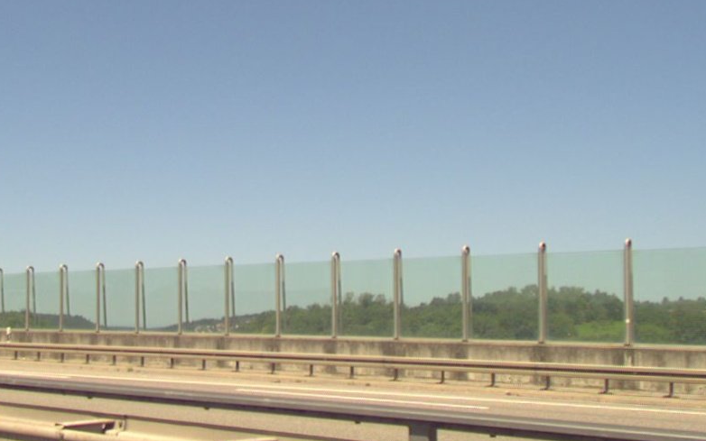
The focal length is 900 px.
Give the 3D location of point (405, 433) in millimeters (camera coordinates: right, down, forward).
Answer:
(717, 2930, 12972)

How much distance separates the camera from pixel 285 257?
28046 mm

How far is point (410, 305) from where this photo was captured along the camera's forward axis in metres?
26.0

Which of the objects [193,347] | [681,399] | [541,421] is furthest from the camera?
[193,347]

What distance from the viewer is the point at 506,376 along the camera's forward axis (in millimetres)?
23503

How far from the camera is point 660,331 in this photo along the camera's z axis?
2281 cm

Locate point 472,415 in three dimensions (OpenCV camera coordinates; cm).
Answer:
(207, 339, 1663)

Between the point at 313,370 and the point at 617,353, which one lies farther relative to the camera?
the point at 313,370

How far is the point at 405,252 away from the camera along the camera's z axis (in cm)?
2621

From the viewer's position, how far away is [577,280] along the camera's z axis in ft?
78.2

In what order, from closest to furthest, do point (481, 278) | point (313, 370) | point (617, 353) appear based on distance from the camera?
point (617, 353) → point (481, 278) → point (313, 370)

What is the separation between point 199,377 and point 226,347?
1980mm

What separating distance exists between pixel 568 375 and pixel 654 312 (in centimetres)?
251

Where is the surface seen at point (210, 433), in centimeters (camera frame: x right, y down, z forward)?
(-189, 277, 1185)

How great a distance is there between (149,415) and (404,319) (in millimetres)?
12582

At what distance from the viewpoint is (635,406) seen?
20.8 meters

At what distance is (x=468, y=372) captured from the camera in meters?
23.5

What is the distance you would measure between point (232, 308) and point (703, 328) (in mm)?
13299

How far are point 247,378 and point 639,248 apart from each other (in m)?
10.9

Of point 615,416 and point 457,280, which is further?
point 457,280

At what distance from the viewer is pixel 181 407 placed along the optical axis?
1626 centimetres

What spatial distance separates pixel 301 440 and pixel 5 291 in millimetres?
27083

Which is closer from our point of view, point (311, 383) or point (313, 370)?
point (311, 383)
